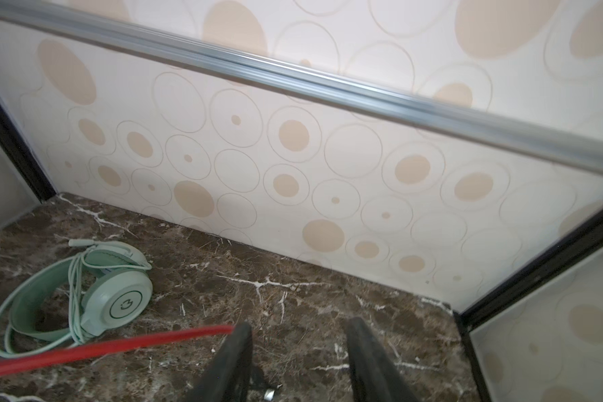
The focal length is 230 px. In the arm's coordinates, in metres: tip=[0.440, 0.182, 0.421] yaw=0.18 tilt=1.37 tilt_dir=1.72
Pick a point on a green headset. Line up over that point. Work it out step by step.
Green headset: at (115, 300)
Spot straight below the gripper: below the picture
Gap right in the picture ≈ -0.267 m
Gap up in the picture ≈ 0.165 m
Picture right, in the arm's axes = (cos(yaw), sin(yaw)) = (cos(0.18), sin(0.18)) = (0.984, 0.179)
Picture up, in the arm's axes = (-sin(yaw), cos(yaw)) = (-0.179, 0.984)
Move = gap right × picture right + gap up × picture up = -0.267 × (0.984, 0.179) + 0.165 × (-0.179, 0.984) = (-0.292, 0.115) m
Goal = tip + move = (0.440, 0.182) + (-0.292, 0.115) = (0.148, 0.297) m
Length of the move = √((-0.292)² + 0.115²) = 0.314 m
Lined up to begin with (within 0.02 m)? 0.314 ≥ 0.02, so no
